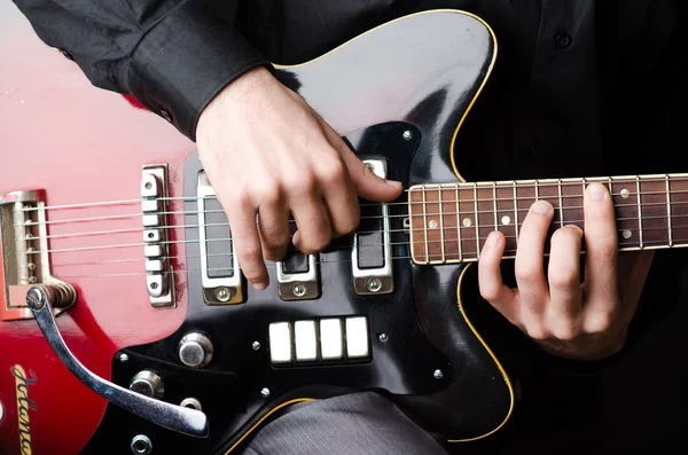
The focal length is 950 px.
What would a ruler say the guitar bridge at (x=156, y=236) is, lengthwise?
9.9cm.
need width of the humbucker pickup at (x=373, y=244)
2.5cm.
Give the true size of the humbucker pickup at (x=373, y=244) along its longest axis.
9.3cm.
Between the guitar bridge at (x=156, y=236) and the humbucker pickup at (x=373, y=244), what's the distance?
15.2cm.
